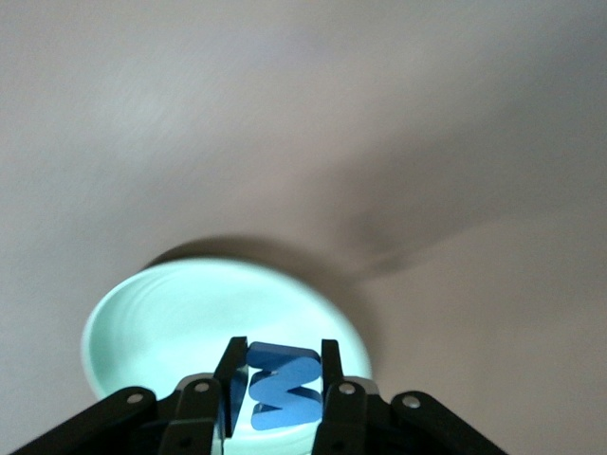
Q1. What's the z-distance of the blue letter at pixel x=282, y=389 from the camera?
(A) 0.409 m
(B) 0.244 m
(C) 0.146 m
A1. C

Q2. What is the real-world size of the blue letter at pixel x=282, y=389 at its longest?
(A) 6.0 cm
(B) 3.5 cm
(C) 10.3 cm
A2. B

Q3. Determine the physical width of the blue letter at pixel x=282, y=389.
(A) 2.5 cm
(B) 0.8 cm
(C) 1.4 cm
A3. A

